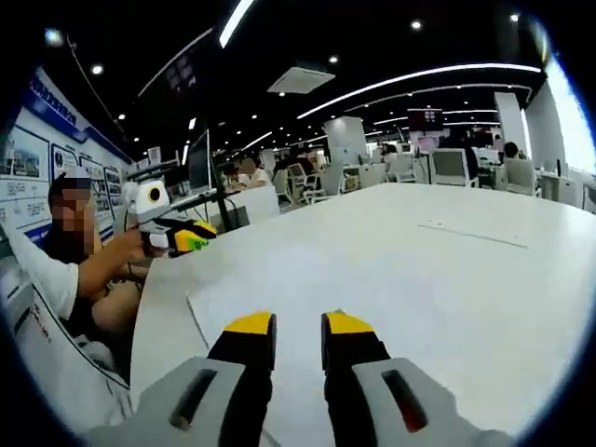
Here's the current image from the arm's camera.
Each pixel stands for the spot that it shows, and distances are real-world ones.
### how far away is point x=258, y=289 from point x=291, y=240
19.0 centimeters

### Along the viewing direction, how far away is point x=258, y=289?
27.9 centimeters

### What's the distance from my viewpoint to point x=291, y=240?
45.3 centimeters

### Compared with point x=298, y=270, is point x=209, y=270 farther from the camera? (Y/N)
Y

### What's the camera's distance to point x=233, y=247?
47.7 centimeters

### What's the camera depth reading for point x=421, y=126?
217.1 centimeters

### What's the distance from my viewpoint to point x=208, y=258?
42.8 centimeters

### In the actual world, point x=209, y=270 is how far from point x=298, y=270?
18.8 centimeters

